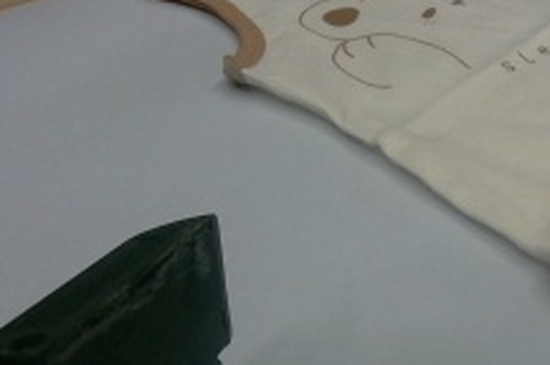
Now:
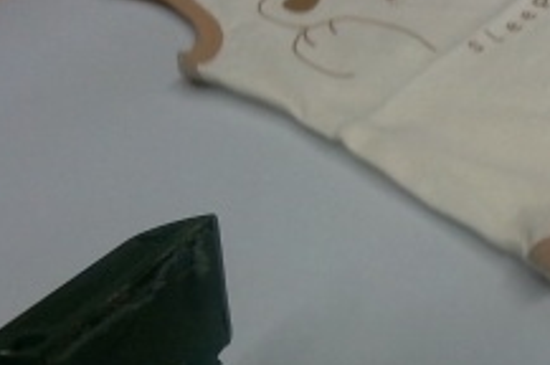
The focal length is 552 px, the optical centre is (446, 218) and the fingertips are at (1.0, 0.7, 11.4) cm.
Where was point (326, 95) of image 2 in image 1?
[364, 103]
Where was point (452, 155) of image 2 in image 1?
[486, 166]
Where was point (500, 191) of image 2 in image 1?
[532, 201]
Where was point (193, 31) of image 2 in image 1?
[237, 38]
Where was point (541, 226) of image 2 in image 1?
out of view
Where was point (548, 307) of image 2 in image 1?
out of view
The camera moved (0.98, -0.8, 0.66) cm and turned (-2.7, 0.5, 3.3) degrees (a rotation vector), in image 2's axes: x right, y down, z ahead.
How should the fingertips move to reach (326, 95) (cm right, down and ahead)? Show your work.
Match in image 1: (364, 103)
Lens distortion: small
With the camera's turn undone = (364, 103) rotated by (2.7, -0.5, -3.3) degrees = (351, 81)
Disparity in x = 351 − 326 = 25 px
Pixels from centre = 351 − 446 = -95 px
Depth = (focal length × move right − pixels from centre × move ahead) ÷ disparity = (552 × 0.98 − (-95) × 0.66) ÷ 25 = (540.96 − (-62.7)) ÷ 25 = 603.66 ÷ 25 = 24.1 cm
Right of the camera = (x − centre x) × depth ÷ focal length = (326 − 446) × 24.1 ÷ 552 = -5.2 cm
Down from the camera = (y − centre y) × depth ÷ focal length = (95 − 218) × 24.1 ÷ 552 = -5.4 cm
Offset = (right, down, depth) − fingertips = (-5.2, -5.4, 24.1) − (1.0, 0.7, 11.4) = (-6.2, -6.1, 12.7) cm
Is that point where the fingertips would close? no
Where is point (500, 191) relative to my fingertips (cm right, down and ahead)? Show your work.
Match in image 1: (532, 201)
Lens distortion: small
With the camera's turn undone = (532, 201) rotated by (2.7, -0.5, -3.3) degrees = (525, 170)
Disparity in x = 525 − 500 = 25 px
Pixels from centre = 525 − 446 = 79 px
Depth = (focal length × move right − pixels from centre × move ahead) ÷ disparity = (552 × 0.98 − 79 × 0.66) ÷ 25 = (540.96 − 52.14) ÷ 25 = 488.82 ÷ 25 = 19.6 cm
Right of the camera = (x − centre x) × depth ÷ focal length = (500 − 446) × 19.6 ÷ 552 = 1.9 cm
Down from the camera = (y − centre y) × depth ÷ focal length = (191 − 218) × 19.6 ÷ 552 = -1.0 cm
Offset = (right, down, depth) − fingertips = (1.9, -1.0, 19.6) − (1.0, 0.7, 11.4) = (0.9, -1.7, 8.2) cm
Is that point where the fingertips would close? no
